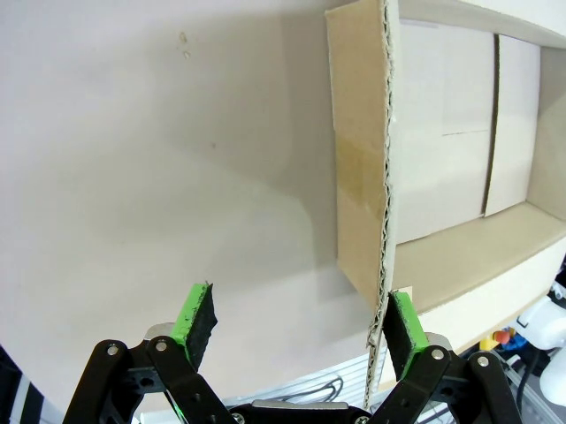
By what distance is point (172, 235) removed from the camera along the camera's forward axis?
0.910 ft

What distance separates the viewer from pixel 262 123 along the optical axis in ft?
0.85

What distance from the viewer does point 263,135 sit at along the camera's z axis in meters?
0.26

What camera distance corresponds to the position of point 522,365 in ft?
2.58

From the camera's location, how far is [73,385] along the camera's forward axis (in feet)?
1.05

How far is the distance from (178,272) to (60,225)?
0.12 metres

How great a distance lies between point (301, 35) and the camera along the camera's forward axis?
0.23 metres

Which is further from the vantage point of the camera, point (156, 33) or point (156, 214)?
point (156, 214)

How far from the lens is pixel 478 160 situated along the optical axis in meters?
0.34

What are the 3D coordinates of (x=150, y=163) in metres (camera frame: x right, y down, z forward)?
(-0.109, -0.043, 0.246)

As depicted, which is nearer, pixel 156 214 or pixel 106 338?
pixel 156 214

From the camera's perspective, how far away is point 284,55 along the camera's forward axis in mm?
239

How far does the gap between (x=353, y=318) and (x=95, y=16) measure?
1.387 feet

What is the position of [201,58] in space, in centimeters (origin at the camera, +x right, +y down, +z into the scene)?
(-6.4, -12.2, 22.3)

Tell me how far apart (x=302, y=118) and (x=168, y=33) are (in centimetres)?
13.2

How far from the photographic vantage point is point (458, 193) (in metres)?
0.35

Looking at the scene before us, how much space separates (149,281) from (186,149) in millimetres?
134

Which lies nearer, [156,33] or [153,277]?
[156,33]

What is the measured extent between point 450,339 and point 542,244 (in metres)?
0.17

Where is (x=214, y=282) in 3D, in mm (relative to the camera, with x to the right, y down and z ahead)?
(-69, 65, 310)

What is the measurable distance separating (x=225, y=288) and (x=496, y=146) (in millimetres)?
363
